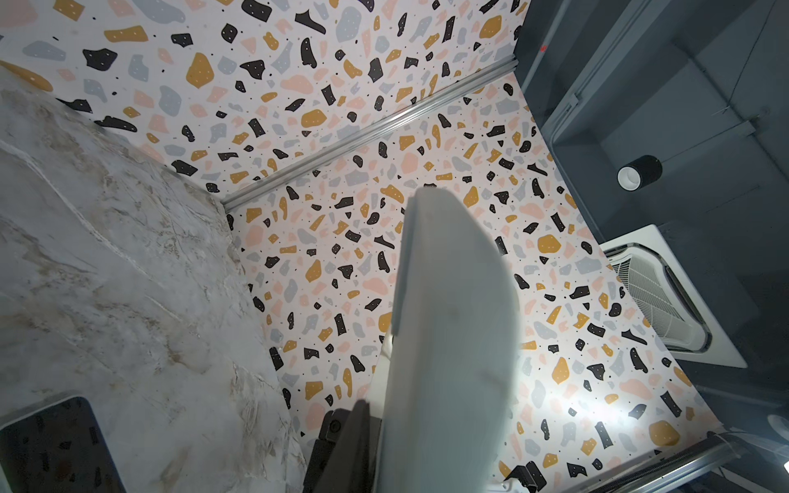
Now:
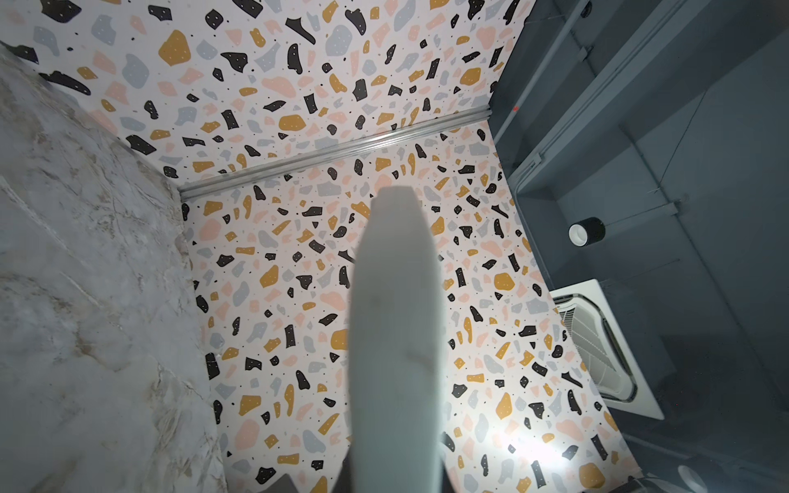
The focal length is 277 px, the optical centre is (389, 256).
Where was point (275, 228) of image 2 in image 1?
[312, 224]
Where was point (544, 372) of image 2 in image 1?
[601, 333]
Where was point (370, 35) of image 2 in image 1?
[379, 9]
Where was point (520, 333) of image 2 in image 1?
[572, 295]
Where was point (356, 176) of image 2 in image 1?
[382, 160]
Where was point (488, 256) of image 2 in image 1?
[529, 220]
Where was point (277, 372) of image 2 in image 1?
[333, 359]
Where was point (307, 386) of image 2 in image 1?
[362, 368]
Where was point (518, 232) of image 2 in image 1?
[560, 189]
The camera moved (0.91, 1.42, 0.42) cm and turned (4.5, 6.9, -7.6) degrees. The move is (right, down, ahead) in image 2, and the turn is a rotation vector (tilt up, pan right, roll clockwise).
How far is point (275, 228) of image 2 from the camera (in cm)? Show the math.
Match in image 1: (312, 224)
Lens distortion: small
With the camera's turn undone = (312, 224) rotated by (-4.5, -6.9, 7.6) degrees = (279, 233)
Disparity in y = 233 − 228 = 5 px, too small to triangulate
Estimated depth ≈ 77.2 cm
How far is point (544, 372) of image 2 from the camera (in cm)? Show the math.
Match in image 1: (601, 333)
Lens distortion: small
With the camera's turn undone = (601, 333) rotated by (-4.5, -6.9, 7.6) degrees = (545, 374)
Disparity in y = 374 − 372 = 2 px, too small to triangulate
Estimated depth ≈ 77.0 cm
